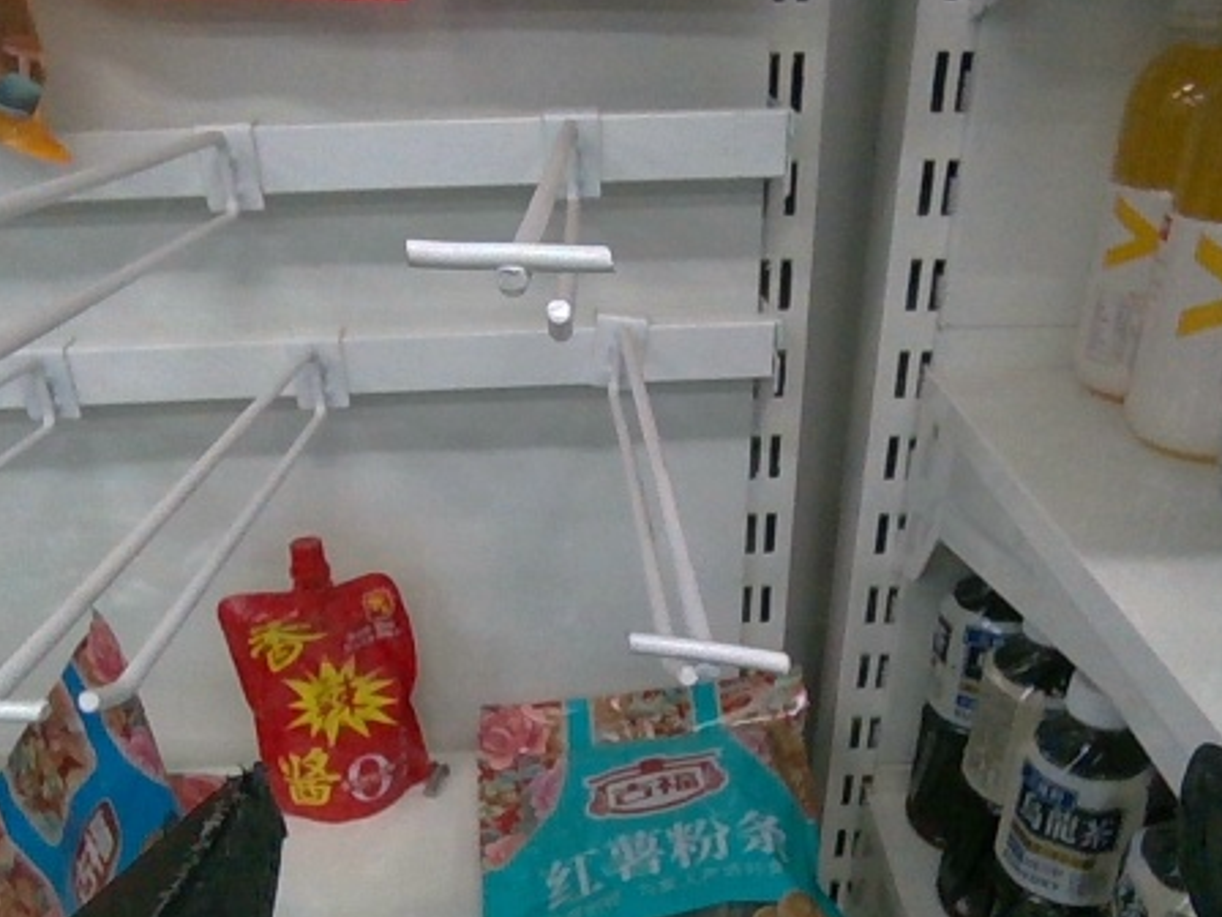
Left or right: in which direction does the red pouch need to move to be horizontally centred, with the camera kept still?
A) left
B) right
B

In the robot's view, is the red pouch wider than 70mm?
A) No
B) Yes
B

